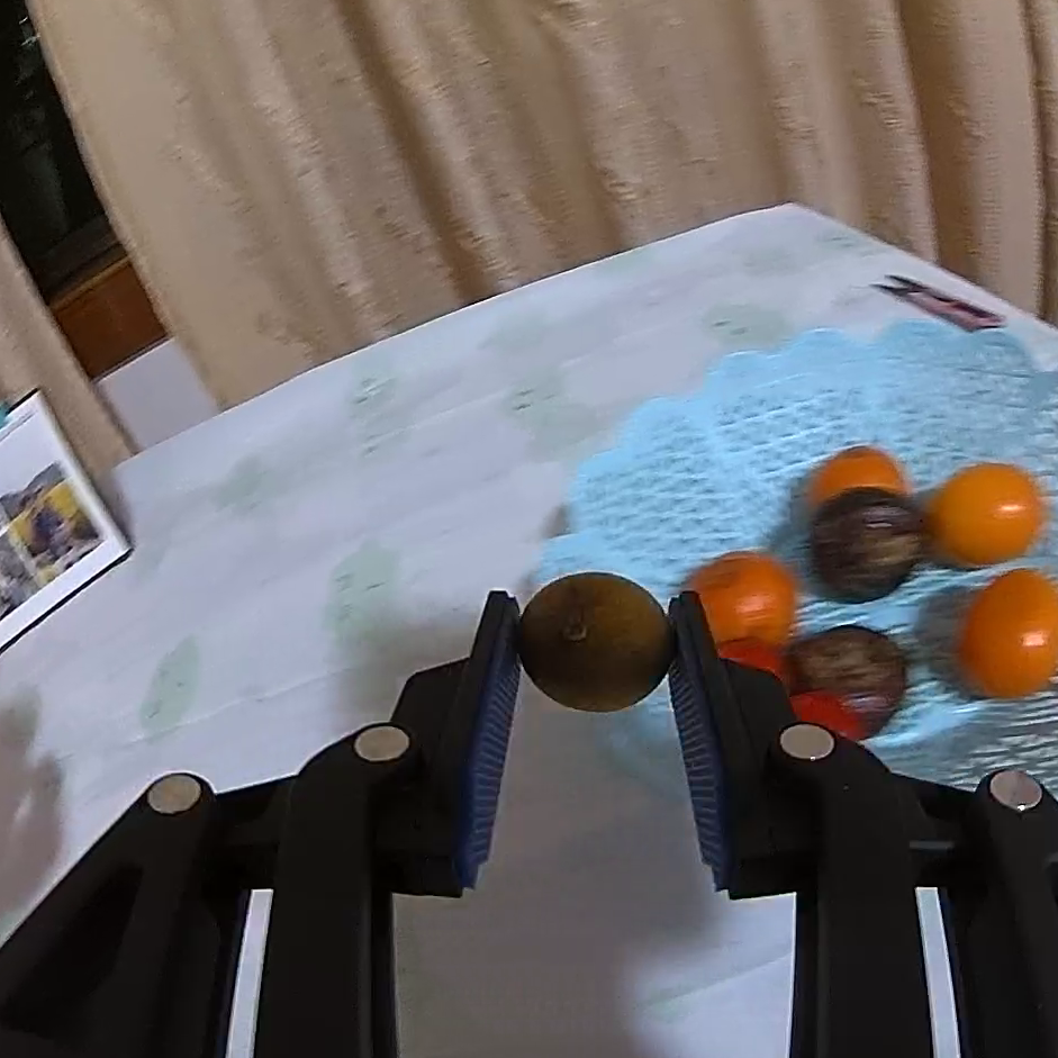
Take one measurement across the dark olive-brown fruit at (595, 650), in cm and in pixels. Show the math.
Real size ~ 2.4 cm
Edges: (595, 572), (595, 712)
Apparent size = 712 - 572 = 140 px
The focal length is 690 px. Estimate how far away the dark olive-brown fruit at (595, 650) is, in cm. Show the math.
Depth = focal length * real size / apparent size = 690 * 2.4 / 140 = 11.8 cm
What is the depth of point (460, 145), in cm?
60.2
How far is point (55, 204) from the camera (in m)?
0.731
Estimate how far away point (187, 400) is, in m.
0.772
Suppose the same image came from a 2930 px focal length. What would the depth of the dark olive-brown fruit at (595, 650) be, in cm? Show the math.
Depth = focal length * real size / apparent size = 2930 * 2.4 / 140 = 50.2 cm
